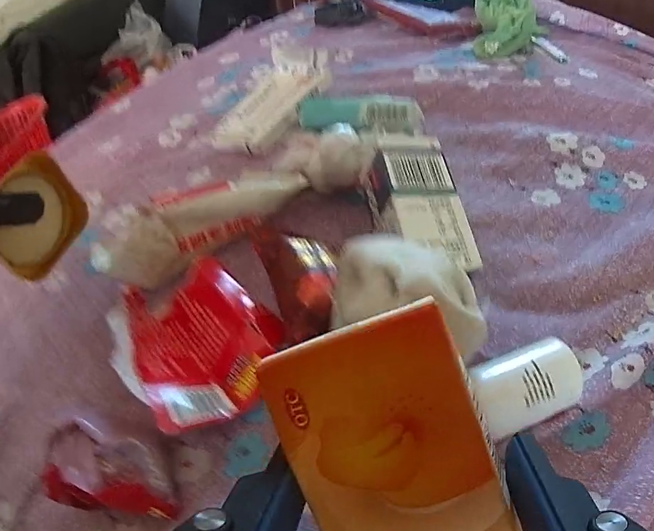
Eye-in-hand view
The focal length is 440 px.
How much distance separates the camera from the surface at (558, 93) (m)? Round it. Answer in JSON. -> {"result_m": 0.34}
what depth is the surface at (212, 365) at
In m, please. Round it. Answer in JSON. -> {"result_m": 0.20}
Is the surface at (213, 364) in front of the surface at (573, 443), as seen from the camera? Answer in JSON. -> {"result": false}
Distance from the surface at (212, 365) to the surface at (550, 271) (m)? Round it. Answer in JSON. -> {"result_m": 0.18}
How far away does the surface at (374, 168) sit from the point where this was shot (m)? Round it. Answer in JSON. -> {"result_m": 0.21}
does the surface at (550, 271) exceed 0.42 m in distance from the camera
Answer in JSON. -> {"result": false}
